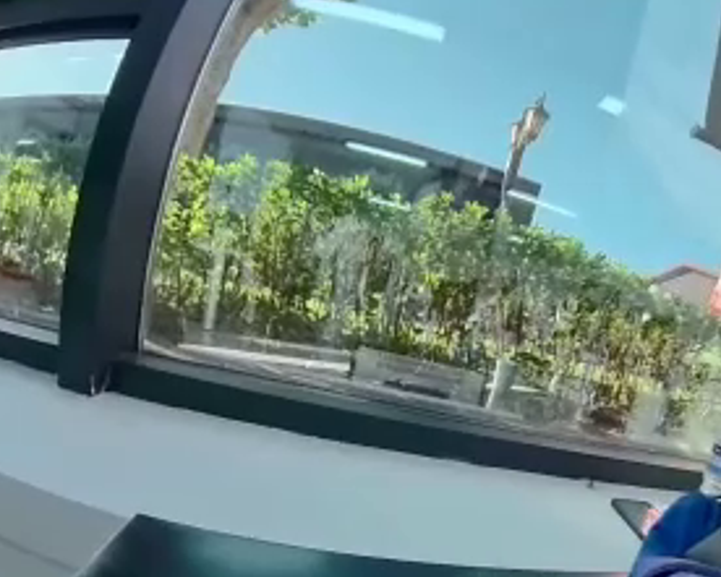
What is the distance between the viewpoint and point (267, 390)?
654mm

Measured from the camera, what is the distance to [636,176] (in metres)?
0.661

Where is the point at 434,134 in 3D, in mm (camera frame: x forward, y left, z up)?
(708, -116, 274)

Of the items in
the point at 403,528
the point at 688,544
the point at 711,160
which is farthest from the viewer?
the point at 711,160

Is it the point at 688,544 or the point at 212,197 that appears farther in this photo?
the point at 212,197

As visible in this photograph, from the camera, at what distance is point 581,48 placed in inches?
26.90

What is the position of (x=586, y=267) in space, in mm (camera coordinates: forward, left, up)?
(667, -408, 57)

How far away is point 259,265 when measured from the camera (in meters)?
0.736

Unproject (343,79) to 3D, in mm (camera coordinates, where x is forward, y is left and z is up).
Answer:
(730, 47, 368)

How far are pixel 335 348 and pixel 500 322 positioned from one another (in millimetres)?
294

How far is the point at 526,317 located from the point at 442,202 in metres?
0.252

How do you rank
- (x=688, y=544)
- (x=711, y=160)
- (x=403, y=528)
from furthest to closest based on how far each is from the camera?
1. (x=711, y=160)
2. (x=403, y=528)
3. (x=688, y=544)

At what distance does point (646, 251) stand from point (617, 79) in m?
0.359

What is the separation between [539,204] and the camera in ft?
2.235

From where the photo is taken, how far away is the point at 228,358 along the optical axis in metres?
0.732

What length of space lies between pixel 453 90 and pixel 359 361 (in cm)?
50.9

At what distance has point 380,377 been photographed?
0.702m

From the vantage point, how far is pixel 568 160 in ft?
2.221

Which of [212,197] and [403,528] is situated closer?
[403,528]

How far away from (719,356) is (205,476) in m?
0.986

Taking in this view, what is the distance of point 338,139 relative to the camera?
0.727 meters

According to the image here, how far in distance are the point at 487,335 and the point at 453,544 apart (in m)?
0.399

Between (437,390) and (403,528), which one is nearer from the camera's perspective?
(403,528)
